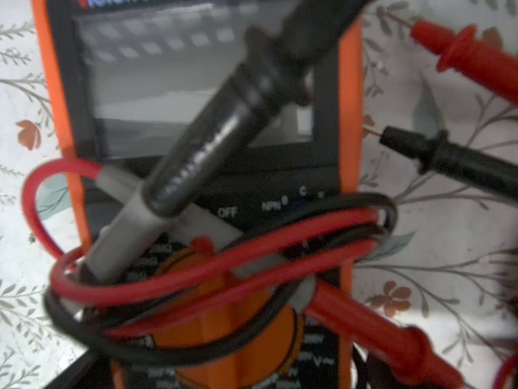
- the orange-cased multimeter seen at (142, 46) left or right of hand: left
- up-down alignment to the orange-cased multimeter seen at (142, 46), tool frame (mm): 91 up
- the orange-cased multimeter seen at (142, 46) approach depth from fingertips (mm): 14
